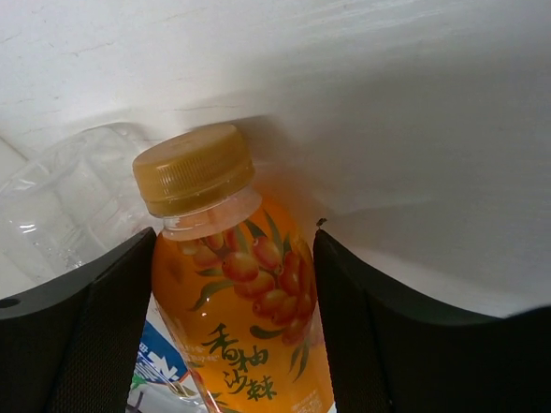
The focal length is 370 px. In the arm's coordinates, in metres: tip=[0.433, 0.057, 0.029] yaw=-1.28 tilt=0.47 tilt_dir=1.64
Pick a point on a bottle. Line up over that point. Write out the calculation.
Bottle: at (234, 284)
Going straight down, the gripper lands at: (257, 204)
Offset right in the picture ≈ 0.017 m, after correcting for the viewing angle (in raw pixels, the point is left of the landing spot)
Offset up in the picture ≈ 0.021 m, after correcting for the viewing angle (in raw pixels, the point is below the landing spot)
Picture right, in the arm's axes = (cos(yaw), sin(yaw)) = (cos(-1.28), sin(-1.28)) = (0.287, -0.958)
Picture up, in the arm's axes = (-sin(yaw), cos(yaw)) = (0.958, 0.287)
Move = offset right × picture right + offset up × picture up = 0.017 × (0.287, -0.958) + 0.021 × (0.958, 0.287) = (0.025, -0.010) m
Target = tip + move = (0.433, 0.057) + (0.025, -0.010) = (0.458, 0.047) m
Length of the move = √(0.025² + (-0.010)²) = 0.027 m
Already lined up (within 0.02 m)? 0.027 ≥ 0.02, so no
